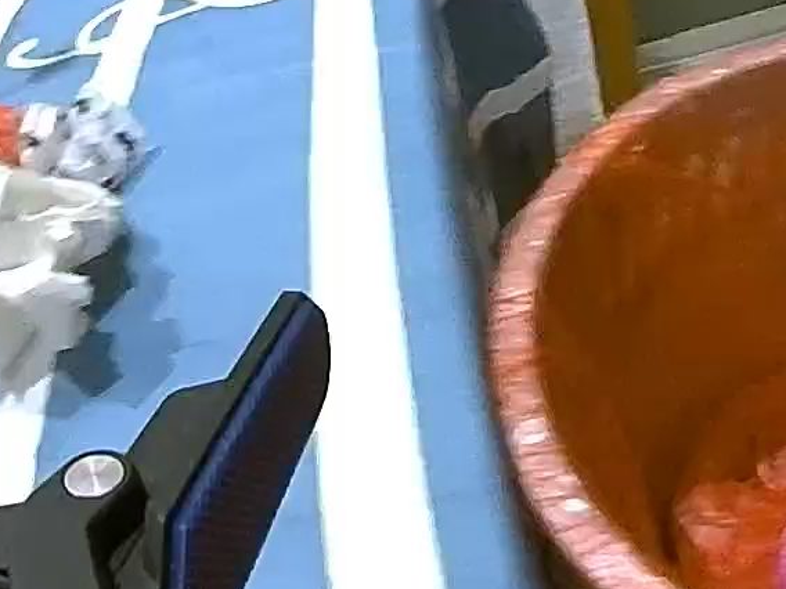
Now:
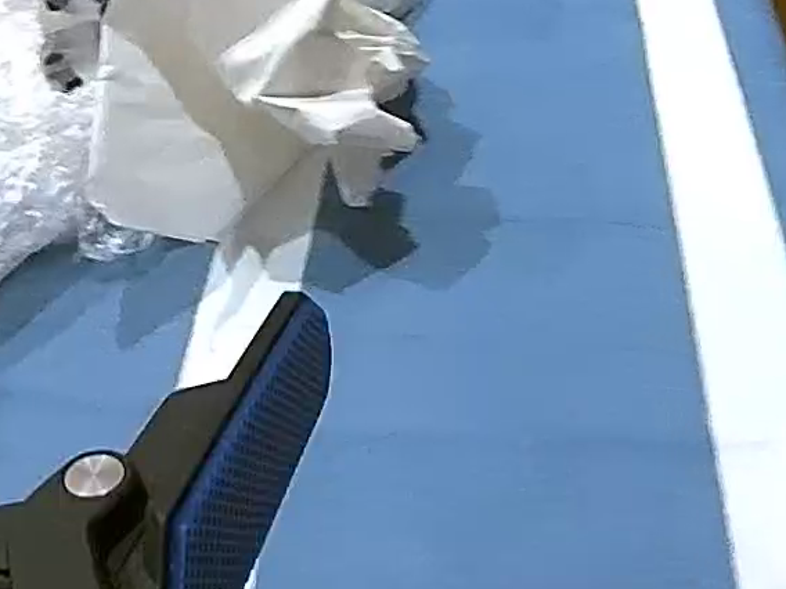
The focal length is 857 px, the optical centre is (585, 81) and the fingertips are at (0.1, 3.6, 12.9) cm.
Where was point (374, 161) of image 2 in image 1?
[68, 312]
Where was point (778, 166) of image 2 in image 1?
[410, 262]
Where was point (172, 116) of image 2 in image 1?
out of view
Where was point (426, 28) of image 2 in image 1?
[143, 185]
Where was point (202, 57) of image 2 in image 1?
out of view
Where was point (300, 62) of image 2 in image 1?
out of view
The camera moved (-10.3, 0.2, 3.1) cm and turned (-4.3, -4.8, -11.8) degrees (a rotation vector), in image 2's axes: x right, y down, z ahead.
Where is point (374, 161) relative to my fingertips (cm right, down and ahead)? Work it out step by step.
Match in image 1: (68, 312)
Lens distortion: too large to triangulate
Depth by eye ≈ 22.1 cm
Right of the camera ≈ -5.6 cm
Down from the camera ≈ 2.1 cm
Offset = (right, down, depth) - fingertips = (-5.6, 2.1, 22.1) - (0.1, 3.6, 12.9) = (-5.7, -1.5, 9.2) cm
If I closed now, would that point be between the fingertips? no
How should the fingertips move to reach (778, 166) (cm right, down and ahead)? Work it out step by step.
Match in image 1: (410, 262)
Lens distortion: small
Without the rotation = (410, 262) rotated by (4.3, 4.8, 11.8) degrees = (459, 163)
Parallax in x = 459 - 778 = -319 px
Pixels from centre = 459 - 585 = -126 px
Depth = (focal length · move right - pixels from centre · move ahead) / parallax = (857 · (-10.3) - (-126) · 3.1) / (-319) = (-8827.1 - (-390.6)) / (-319) = -8436.5 / (-319) = 26.4 cm
Right of the camera = (x - centre x) · depth / focal length = (778 - 585) · 26.4 / 857 = 5.9 cm
Down from the camera = (y - centre y) · depth / focal length = (166 - 81) · 26.4 / 857 = 2.6 cm
Offset = (right, down, depth) - fingertips = (5.9, 2.6, 26.4) - (0.1, 3.6, 12.9) = (5.8, -1.0, 13.5) cm
If I closed now, would that point be between the fingertips? no
